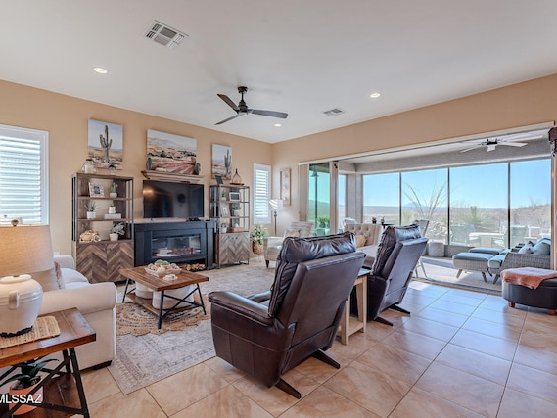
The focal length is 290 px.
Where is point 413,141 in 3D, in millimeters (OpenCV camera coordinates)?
(2402, -1206, 5318)

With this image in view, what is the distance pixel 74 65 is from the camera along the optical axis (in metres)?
3.66

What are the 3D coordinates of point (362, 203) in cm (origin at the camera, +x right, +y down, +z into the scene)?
(280, -20, 991)

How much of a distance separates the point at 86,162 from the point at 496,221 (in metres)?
9.09

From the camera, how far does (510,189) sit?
7236mm

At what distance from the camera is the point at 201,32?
303 centimetres

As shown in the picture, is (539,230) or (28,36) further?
(539,230)

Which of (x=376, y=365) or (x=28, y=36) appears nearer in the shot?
(x=376, y=365)

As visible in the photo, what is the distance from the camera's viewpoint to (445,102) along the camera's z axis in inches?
196

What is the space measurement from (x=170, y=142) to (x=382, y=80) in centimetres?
406

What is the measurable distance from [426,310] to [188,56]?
4388 mm

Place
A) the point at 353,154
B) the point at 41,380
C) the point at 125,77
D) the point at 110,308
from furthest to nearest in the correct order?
the point at 353,154, the point at 125,77, the point at 110,308, the point at 41,380

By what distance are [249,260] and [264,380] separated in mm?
4944

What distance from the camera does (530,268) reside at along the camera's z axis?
4189 millimetres

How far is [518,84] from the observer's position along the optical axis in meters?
4.30

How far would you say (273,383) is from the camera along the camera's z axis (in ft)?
6.84

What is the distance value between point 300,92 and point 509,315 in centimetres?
414

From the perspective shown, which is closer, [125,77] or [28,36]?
[28,36]

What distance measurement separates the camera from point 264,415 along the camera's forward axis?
6.24 ft

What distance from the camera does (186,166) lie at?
6141 mm

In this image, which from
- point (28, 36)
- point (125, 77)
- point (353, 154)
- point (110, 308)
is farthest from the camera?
point (353, 154)

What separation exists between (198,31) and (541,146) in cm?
747

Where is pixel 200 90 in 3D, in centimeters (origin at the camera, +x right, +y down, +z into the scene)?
(-121, -182, 447)
